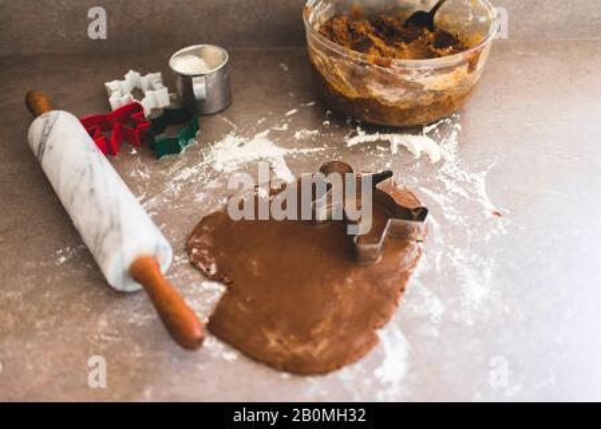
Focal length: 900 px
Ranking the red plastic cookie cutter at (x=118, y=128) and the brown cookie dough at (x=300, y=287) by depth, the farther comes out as the red plastic cookie cutter.
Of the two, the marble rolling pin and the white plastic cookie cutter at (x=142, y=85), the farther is the white plastic cookie cutter.
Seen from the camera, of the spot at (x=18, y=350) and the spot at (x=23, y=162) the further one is the spot at (x=23, y=162).
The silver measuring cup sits 4 feet from the camera.
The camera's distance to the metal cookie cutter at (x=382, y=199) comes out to 4 feet.
